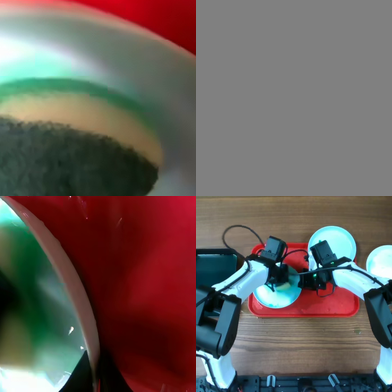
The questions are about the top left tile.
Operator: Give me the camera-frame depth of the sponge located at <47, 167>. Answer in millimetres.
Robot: 86
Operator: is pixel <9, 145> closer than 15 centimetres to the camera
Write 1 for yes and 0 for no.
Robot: 1
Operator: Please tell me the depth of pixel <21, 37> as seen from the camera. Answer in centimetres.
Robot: 8.8
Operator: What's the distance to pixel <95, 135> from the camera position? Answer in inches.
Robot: 3.7
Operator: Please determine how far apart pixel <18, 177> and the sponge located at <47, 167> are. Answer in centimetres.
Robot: 0.7
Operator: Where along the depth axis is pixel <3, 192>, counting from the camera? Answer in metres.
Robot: 0.082
